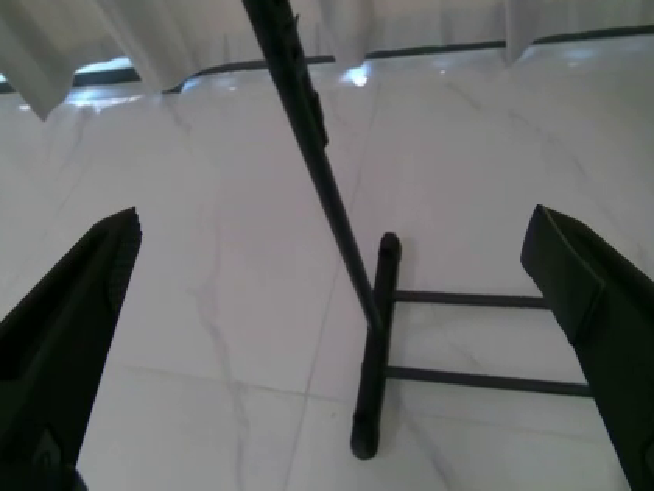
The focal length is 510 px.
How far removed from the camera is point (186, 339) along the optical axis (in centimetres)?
98.8

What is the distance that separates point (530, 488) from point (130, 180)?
110.3 cm

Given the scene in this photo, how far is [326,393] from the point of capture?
2.844ft

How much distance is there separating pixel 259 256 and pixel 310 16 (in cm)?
65.2

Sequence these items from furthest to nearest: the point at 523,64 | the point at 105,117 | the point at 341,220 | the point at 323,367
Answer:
the point at 105,117, the point at 523,64, the point at 323,367, the point at 341,220

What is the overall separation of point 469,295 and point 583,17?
73.7 centimetres

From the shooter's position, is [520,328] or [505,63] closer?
[520,328]

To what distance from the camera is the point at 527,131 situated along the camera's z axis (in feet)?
3.590

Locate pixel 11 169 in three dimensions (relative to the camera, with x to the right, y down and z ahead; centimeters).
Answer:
(-93.1, -22.5, 143.0)

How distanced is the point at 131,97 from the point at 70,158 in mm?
264

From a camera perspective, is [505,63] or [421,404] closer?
[421,404]

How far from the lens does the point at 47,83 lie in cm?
151.4

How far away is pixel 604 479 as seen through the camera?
0.717 m

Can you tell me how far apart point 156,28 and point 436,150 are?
0.839 metres

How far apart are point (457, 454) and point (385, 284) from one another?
30.2 centimetres

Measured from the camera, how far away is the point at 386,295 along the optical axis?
0.923m

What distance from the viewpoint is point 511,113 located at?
1.135m

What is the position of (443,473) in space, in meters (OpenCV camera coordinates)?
(0.169, 0.334, 0.761)

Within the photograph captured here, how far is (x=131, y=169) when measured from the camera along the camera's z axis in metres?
1.318

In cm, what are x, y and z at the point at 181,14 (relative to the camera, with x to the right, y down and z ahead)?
(-40.2, -63.7, 136.3)

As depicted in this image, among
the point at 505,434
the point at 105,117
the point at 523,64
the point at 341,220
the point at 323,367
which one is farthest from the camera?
the point at 105,117

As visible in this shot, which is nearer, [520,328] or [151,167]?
[520,328]

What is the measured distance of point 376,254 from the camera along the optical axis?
1.007 meters
